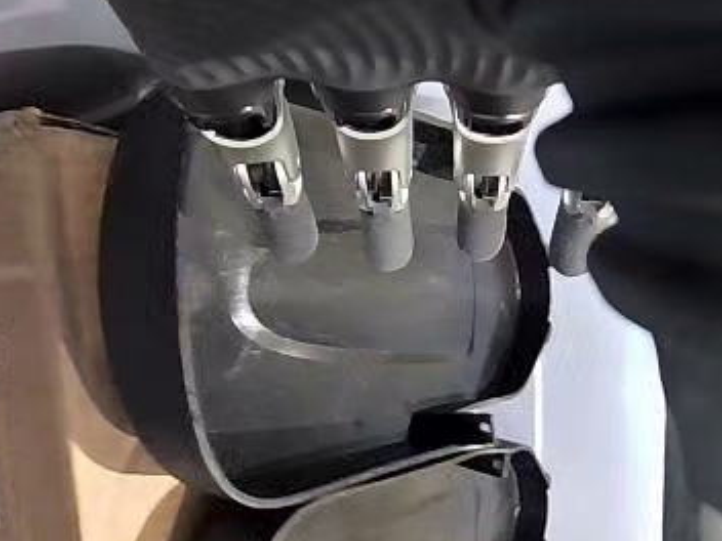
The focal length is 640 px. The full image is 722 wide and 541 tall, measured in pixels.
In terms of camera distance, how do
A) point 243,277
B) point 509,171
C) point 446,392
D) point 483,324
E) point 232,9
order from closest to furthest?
1. point 232,9
2. point 509,171
3. point 243,277
4. point 446,392
5. point 483,324

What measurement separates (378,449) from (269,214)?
6.43 inches

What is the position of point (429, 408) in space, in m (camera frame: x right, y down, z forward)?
(0.037, 0.076, 0.343)

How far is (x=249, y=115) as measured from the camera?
129 millimetres

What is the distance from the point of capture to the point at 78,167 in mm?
209

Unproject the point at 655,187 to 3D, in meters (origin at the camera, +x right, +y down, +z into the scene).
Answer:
(0.026, -0.007, 0.056)

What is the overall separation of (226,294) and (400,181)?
0.10 m

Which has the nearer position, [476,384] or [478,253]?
[478,253]

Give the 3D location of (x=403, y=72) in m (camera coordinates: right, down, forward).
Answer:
(0.006, -0.026, 0.093)

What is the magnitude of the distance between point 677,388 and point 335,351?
0.24 metres

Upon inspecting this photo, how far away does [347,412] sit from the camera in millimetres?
291

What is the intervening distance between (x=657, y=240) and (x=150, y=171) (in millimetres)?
161

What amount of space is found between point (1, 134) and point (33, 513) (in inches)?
4.75

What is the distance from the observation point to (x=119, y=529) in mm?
211

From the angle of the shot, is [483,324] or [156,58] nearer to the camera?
[156,58]

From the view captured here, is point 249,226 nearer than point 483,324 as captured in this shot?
Yes

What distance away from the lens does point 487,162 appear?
0.15 m

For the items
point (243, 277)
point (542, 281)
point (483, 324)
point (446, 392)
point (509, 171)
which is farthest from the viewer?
point (542, 281)

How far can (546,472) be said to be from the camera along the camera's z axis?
0.43m

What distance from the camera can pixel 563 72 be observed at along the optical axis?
2.57 inches

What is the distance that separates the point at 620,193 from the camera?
0.203 feet

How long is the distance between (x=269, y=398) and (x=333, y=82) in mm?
179

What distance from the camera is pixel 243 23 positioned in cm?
8.6
